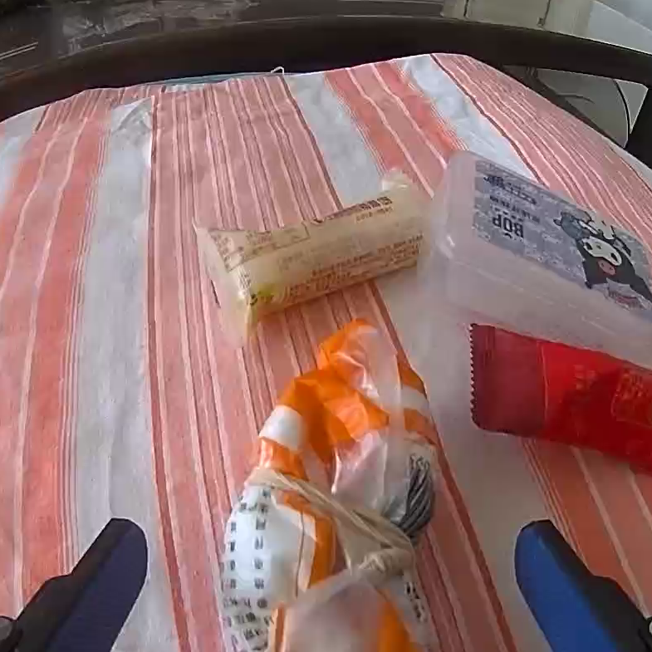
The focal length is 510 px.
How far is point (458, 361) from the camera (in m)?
0.166
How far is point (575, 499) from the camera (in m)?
0.140
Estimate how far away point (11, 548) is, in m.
0.119
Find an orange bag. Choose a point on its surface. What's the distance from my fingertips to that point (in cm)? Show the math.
Where the fingertips would meet: at (327, 511), depth ≈ 13.1 cm
Orange bag: at (321, 597), depth ≈ 9.0 cm
Forward = object depth − fingertip depth = 9.0 − 13.1 = -4.1 cm
Right of the fingertips ≈ -0.1 cm
Down from the fingertips ≈ 0.6 cm
Distance = √(forward² + right² + down²) = √((-4.1)² + (-0.1)² + 0.6²) = 4.1 cm
